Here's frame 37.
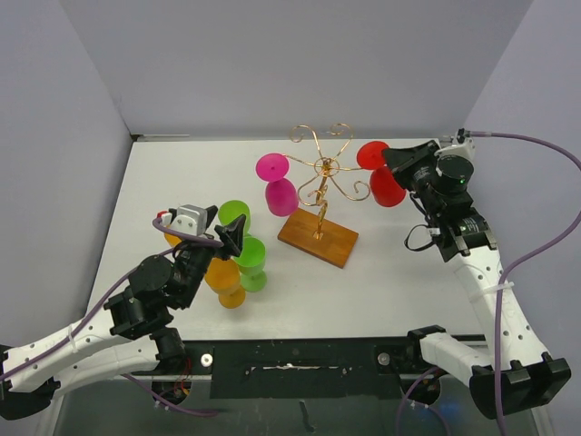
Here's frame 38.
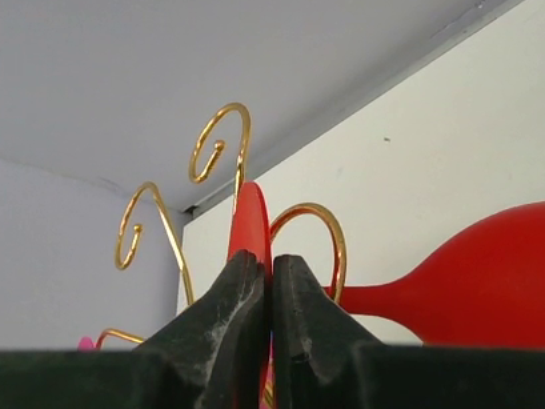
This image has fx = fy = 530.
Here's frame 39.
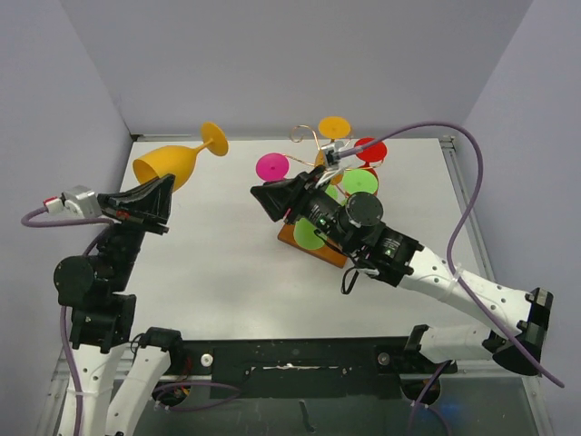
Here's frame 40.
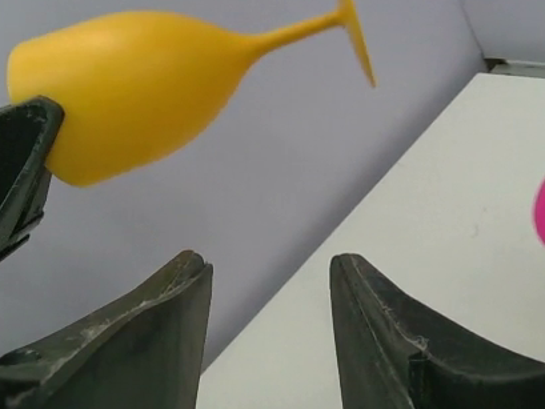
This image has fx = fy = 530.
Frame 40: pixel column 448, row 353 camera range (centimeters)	7.7
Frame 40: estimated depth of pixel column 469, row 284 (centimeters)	60.3
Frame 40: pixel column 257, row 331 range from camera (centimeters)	75.7
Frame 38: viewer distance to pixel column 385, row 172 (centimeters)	65.2
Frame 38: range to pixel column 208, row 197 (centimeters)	104.2
